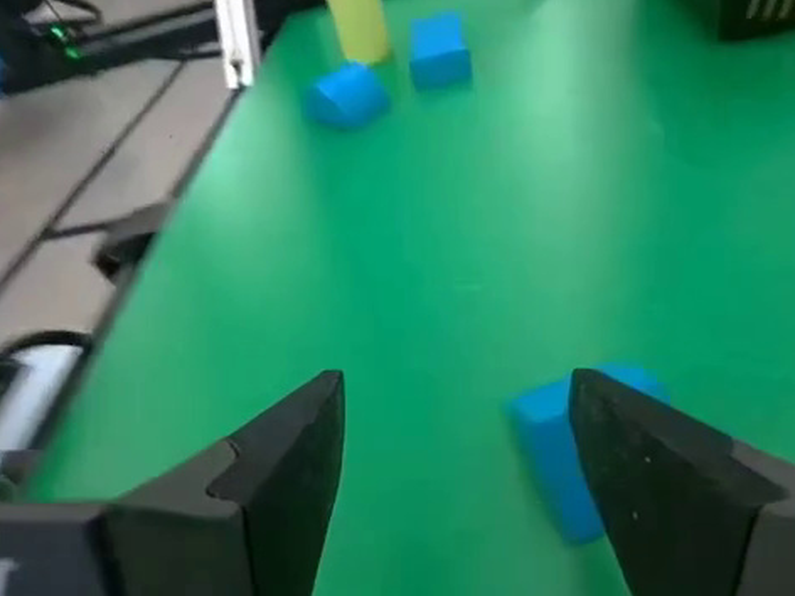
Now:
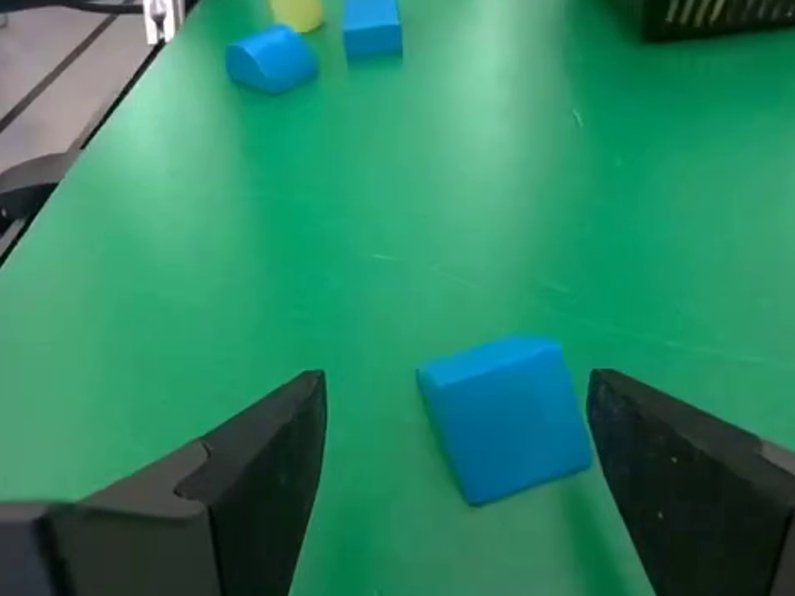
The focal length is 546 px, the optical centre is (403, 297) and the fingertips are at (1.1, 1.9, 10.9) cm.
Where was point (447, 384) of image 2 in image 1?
[540, 418]
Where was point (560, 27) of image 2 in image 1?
[631, 33]
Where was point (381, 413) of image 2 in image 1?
[478, 449]
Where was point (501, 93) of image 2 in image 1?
[573, 107]
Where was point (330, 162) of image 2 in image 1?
[408, 193]
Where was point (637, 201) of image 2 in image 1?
[725, 212]
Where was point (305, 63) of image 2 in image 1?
[377, 97]
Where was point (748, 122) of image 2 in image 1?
out of view
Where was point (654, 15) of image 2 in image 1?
[733, 13]
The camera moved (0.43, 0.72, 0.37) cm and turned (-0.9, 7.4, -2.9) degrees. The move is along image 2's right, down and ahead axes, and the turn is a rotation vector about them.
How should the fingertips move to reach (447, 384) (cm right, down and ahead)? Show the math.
Same point in image 1: (540, 418)
Lens distortion: small
With the camera's turn undone = (540, 418) rotated by (0.9, -7.4, 2.9) degrees = (461, 411)
Disparity in y = 411 − 384 = 27 px
Pixels from centre = 411 − 297 = 114 px
Depth = (focal length × move down − pixels from centre × move ahead) / disparity = (546 × 0.72 − 114 × 0.37) / 27 = (393.12 − 42.18) / 27 = 350.94 / 27 = 13.0 cm
Right of the camera = (x − centre x) × depth / focal length = (447 − 403) × 13.0 / 546 = 1.0 cm
Down from the camera = (y − centre y) × depth / focal length = (384 − 297) × 13.0 / 546 = 2.1 cm
Offset = (right, down, depth) − fingertips = (1.0, 2.1, 13.0) − (1.1, 1.9, 10.9) = (-0.1, 0.2, 2.1) cm
Between the fingers? no
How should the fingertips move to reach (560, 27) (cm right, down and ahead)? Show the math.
Same point in image 1: (631, 33)
Lens distortion: small
With the camera's turn undone = (631, 33) rotated by (0.9, -7.4, 2.9) degrees = (566, 44)
Disparity in y = 44 − 27 = 17 px
Pixels from centre = 44 − 297 = -253 px
Depth = (focal length × move down − pixels from centre × move ahead) / disparity = (546 × 0.72 − (-253) × 0.37) / 17 = (393.12 − (-93.61)) / 17 = 486.73 / 17 = 28.6 cm
Right of the camera = (x − centre x) × depth / focal length = (560 − 403) × 28.6 / 546 = 8.2 cm
Down from the camera = (y − centre y) × depth / focal length = (27 − 297) × 28.6 / 546 = -14.1 cm
Offset = (right, down, depth) − fingertips = (8.2, -14.1, 28.6) − (1.1, 1.9, 10.9) = (7.1, -16.0, 17.7) cm
Between the fingers? no
